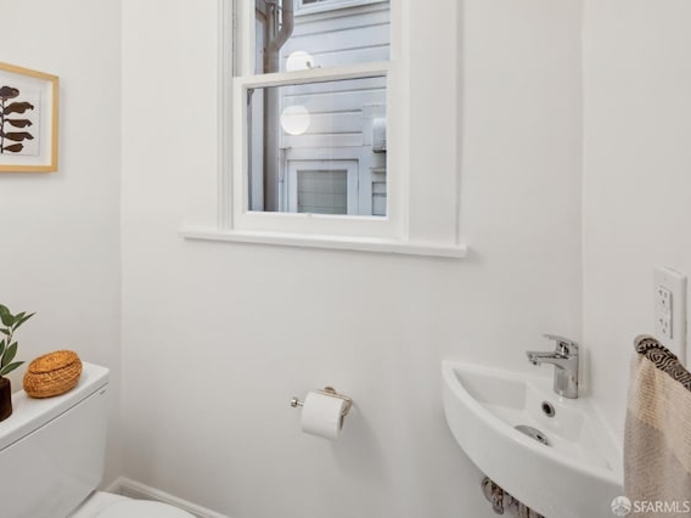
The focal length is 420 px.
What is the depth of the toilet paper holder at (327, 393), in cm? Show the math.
Edge pixels: (292, 397), (351, 407)
Physical size ≈ 19.1 cm
Apparent size = √((351 − 292)² + (407 − 397)²) = 60 px
Distance = focal length × physical size / apparent size = 420 × 19.1 / 60 = 133.7 cm
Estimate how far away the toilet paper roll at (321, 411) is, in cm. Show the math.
Edge pixels: (328, 393), (317, 436)
Physical size ≈ 13.6 cm
Apparent size = √((328 − 317)² + (436 − 393)²) = 44 px
Distance = focal length × physical size / apparent size = 420 × 13.6 / 44 = 129.8 cm
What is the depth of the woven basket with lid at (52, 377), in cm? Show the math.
Edge pixels: (23, 374), (81, 374)
Physical size ≈ 16.5 cm
Apparent size = 81 − 23 = 58 px
Distance = focal length × physical size / apparent size = 420 × 16.5 / 58 = 119.5 cm
